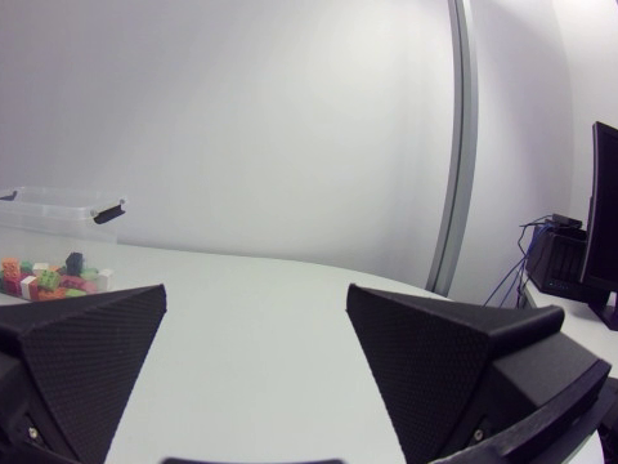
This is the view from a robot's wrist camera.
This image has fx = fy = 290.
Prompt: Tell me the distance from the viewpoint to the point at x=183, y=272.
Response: around 602 millimeters

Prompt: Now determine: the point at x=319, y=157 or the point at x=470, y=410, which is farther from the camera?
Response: the point at x=319, y=157

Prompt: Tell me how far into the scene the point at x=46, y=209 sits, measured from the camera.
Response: around 274 millimeters

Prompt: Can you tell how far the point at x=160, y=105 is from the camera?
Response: around 655 millimeters

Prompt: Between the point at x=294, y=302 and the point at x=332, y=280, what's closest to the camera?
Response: the point at x=294, y=302

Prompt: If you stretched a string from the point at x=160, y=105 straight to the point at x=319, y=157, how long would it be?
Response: around 467 millimeters

